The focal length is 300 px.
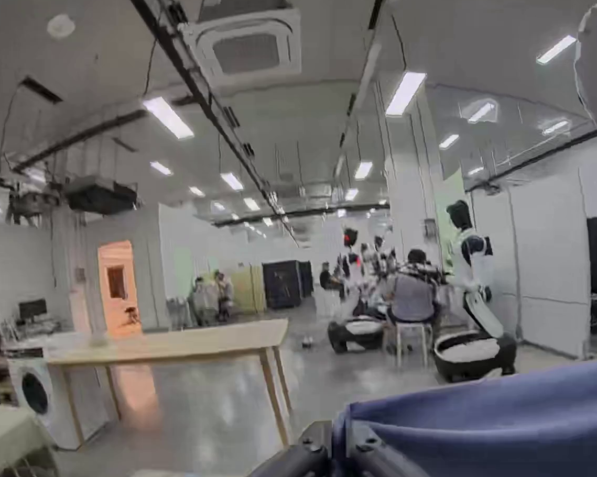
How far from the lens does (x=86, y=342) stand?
199.0 centimetres

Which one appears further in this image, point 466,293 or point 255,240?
point 255,240

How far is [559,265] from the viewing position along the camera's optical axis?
2.076 m

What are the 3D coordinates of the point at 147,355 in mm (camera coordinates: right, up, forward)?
(-902, -637, 1514)

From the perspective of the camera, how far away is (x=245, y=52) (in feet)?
8.591

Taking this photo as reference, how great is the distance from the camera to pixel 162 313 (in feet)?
20.813

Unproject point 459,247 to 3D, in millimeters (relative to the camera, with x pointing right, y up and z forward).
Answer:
(1299, -35, 2190)

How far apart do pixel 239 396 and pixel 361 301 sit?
1.891 m

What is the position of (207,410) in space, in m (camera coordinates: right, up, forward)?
(-0.871, -1.505, 2.317)

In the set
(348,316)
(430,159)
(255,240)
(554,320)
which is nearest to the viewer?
(554,320)

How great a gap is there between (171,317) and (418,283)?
18.575 ft

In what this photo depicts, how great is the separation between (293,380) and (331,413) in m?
0.895

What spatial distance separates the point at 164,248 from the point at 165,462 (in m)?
5.721

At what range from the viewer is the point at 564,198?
6.525 ft

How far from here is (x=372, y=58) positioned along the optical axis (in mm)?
3951

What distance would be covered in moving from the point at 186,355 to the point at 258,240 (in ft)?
21.135

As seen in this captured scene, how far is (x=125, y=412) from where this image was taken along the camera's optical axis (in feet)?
7.545

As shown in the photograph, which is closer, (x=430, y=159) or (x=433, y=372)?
(x=433, y=372)

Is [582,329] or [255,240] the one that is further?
[255,240]

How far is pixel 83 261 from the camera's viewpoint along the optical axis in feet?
21.076

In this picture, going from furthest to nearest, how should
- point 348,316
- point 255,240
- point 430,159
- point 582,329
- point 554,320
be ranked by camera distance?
point 255,240 > point 430,159 > point 348,316 > point 554,320 > point 582,329

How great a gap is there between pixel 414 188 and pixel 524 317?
11.900 feet

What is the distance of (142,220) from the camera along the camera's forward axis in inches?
260.05
